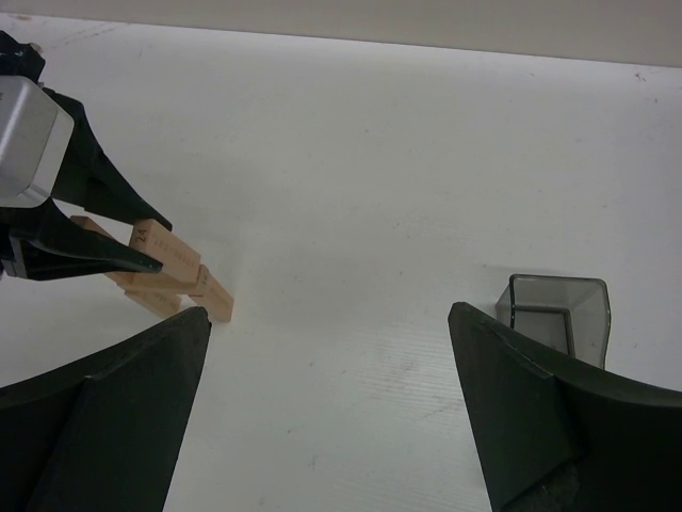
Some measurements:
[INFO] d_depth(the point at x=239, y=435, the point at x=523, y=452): 11.6 in.
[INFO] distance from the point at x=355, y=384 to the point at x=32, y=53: 13.2 in.
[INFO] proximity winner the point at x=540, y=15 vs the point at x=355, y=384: The point at x=355, y=384.
